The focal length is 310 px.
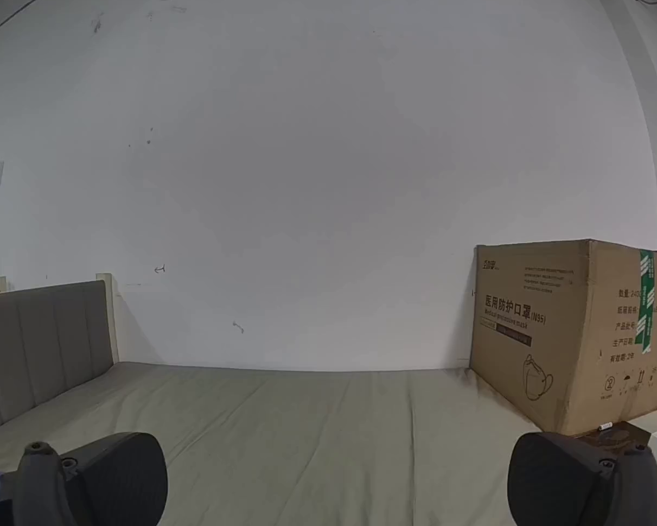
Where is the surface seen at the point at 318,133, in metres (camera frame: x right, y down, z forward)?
(-0.038, -0.497, 1.121)

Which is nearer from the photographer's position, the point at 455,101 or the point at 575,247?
the point at 575,247

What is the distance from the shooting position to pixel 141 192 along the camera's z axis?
43.93 inches

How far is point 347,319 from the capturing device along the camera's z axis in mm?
1129

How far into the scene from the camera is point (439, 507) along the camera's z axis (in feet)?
1.272

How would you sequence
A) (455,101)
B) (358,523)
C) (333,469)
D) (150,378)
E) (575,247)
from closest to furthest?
(358,523)
(333,469)
(575,247)
(150,378)
(455,101)

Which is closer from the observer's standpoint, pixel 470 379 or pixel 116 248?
pixel 470 379

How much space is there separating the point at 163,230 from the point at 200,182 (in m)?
0.239

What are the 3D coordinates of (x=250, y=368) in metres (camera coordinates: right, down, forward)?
(-0.302, 0.402, 1.119)

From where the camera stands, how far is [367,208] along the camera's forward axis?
112.7 centimetres

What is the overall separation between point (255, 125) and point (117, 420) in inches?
43.33

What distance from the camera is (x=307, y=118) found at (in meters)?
1.119

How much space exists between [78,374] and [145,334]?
339 millimetres

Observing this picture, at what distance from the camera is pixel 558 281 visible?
2.105 feet

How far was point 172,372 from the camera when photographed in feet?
3.370

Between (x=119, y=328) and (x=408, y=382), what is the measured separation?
1198 millimetres

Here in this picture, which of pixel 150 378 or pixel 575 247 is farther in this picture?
pixel 150 378

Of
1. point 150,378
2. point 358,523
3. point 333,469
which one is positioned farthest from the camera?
point 150,378

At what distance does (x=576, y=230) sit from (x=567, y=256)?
76.8 centimetres

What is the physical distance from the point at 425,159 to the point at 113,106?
4.660ft

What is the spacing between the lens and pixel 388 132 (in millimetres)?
1121

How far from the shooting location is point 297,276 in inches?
44.31

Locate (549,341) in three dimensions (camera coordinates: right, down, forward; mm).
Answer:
(579, 192, 655)
